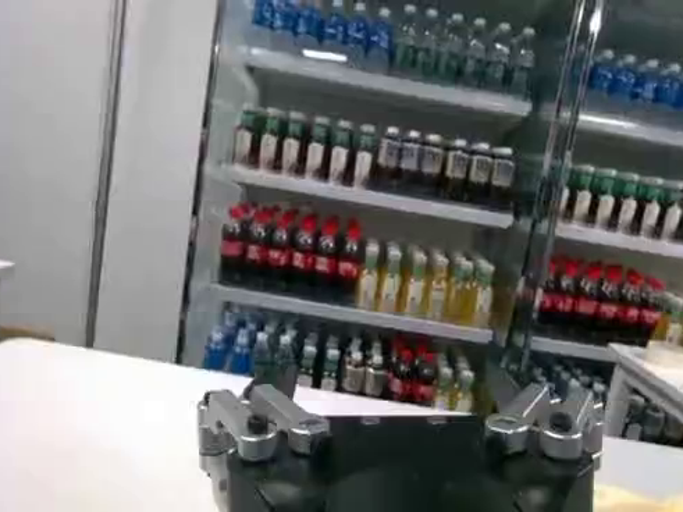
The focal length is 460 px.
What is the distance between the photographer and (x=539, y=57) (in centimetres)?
136.4

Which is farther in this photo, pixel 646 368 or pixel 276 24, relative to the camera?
pixel 276 24

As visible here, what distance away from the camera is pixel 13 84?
2.00m

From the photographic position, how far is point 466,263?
1.41 meters

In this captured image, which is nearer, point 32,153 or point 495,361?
point 495,361

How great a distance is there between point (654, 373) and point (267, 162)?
3.834 ft

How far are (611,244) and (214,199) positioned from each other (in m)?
1.23

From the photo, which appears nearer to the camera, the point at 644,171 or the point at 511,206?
the point at 511,206

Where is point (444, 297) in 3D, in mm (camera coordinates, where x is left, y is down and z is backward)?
(-320, 127, -1402)

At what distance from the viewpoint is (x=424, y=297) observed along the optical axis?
1.41 metres

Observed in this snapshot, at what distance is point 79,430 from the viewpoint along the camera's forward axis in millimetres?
481

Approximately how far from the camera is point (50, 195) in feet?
6.70

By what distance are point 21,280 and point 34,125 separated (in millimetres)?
669

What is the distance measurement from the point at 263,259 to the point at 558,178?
88.3cm

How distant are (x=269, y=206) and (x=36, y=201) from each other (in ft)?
3.65

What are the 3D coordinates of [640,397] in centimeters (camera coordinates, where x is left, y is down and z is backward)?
(-93.3, 44.1, -136.4)

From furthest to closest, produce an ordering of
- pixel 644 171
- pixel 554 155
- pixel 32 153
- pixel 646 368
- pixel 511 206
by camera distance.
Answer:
pixel 32 153
pixel 644 171
pixel 511 206
pixel 554 155
pixel 646 368

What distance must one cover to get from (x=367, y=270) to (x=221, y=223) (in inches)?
18.81

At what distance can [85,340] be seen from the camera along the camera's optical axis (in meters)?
2.09

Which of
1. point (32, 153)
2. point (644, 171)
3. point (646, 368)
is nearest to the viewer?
point (646, 368)

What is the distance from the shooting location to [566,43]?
121.2cm

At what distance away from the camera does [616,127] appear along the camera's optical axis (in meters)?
1.37

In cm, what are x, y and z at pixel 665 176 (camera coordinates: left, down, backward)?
(-117.6, -29.0, -159.1)
